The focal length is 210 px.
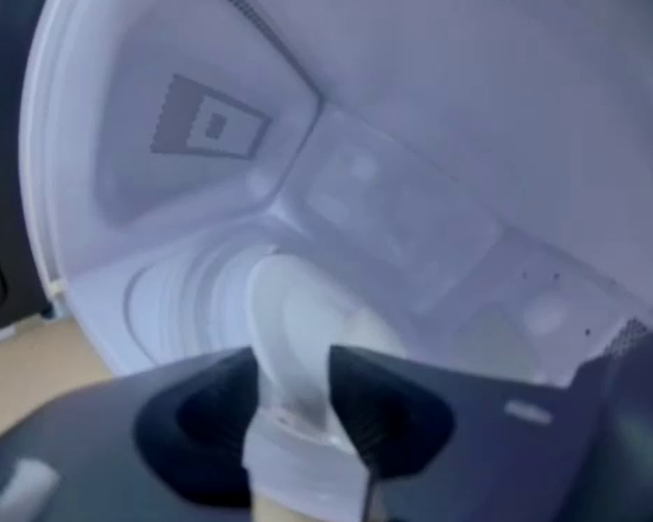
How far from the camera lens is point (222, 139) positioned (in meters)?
0.15

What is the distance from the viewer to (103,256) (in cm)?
8.2

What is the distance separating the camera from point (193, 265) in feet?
0.42

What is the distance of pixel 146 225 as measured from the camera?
0.373 ft

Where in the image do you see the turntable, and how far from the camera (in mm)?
[172, 291], 107 mm

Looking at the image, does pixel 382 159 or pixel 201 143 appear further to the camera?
pixel 382 159

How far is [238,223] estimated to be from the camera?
0.652 feet

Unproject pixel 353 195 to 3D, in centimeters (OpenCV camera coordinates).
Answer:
(3.4, -8.0, 25.5)

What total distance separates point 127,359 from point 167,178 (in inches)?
4.91

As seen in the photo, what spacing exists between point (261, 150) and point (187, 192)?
0.11 m

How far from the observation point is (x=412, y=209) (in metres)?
0.24

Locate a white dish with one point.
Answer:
(298, 319)

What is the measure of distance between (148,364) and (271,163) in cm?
24.0

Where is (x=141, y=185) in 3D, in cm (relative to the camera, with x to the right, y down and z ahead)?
(-12.0, -4.8, 10.1)

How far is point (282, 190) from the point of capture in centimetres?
27.2

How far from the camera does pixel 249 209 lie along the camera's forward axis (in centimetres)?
23.1

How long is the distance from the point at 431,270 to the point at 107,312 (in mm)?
298

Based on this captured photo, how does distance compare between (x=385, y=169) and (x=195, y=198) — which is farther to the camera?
(x=385, y=169)

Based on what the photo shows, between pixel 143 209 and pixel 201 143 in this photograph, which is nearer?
pixel 143 209
